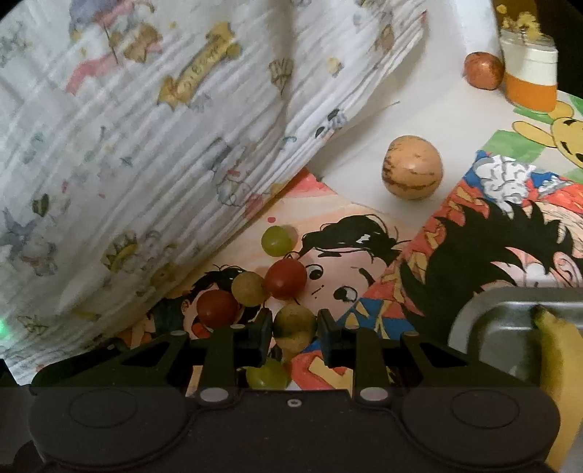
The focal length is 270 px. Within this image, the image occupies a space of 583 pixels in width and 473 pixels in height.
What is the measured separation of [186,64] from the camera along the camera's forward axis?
135 mm

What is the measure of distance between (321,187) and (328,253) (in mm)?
75

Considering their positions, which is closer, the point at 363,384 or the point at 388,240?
the point at 363,384

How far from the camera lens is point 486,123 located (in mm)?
233

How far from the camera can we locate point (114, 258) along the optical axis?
0.173 metres

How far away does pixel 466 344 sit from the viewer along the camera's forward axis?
0.118m

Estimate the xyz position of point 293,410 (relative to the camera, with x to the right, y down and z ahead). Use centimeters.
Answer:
(0.0, 3.5, 5.3)

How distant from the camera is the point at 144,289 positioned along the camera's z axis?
202mm

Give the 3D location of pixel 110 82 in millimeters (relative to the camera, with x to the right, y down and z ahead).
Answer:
(-113, -103, 115)

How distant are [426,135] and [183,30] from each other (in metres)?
0.257

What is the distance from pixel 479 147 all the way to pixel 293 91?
7.55 inches

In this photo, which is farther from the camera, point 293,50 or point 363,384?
point 293,50

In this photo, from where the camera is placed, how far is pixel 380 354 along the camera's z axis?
0.074 m

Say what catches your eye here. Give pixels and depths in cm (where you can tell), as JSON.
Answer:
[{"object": "yellow banana", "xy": [558, 349]}, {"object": "reddish apple", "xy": [484, 70], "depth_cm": 24.6}, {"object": "white-and-orange jar", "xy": [531, 78]}, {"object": "pale green grape", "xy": [266, 377], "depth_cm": 14.3}, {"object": "tan round fruit", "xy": [249, 288], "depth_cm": 19.5}, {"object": "small dull yellow-green round fruit", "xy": [294, 328]}]

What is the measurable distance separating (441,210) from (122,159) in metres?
0.235

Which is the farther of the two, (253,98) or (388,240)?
(388,240)

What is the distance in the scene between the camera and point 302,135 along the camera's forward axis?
21.8cm

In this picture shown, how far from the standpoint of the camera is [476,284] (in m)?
0.145
